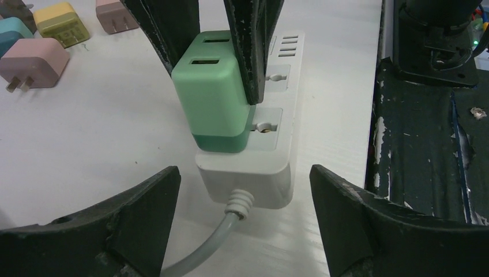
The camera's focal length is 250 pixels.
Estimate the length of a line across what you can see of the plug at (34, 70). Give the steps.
Real size: about 4.8 cm
Opposite edges: (33, 39), (35, 87)
Apparent size = sqrt((35 - 33)^2 + (87 - 39)^2) = 48 px
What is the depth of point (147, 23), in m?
0.093
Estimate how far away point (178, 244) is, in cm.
16.4
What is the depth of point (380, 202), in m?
0.092
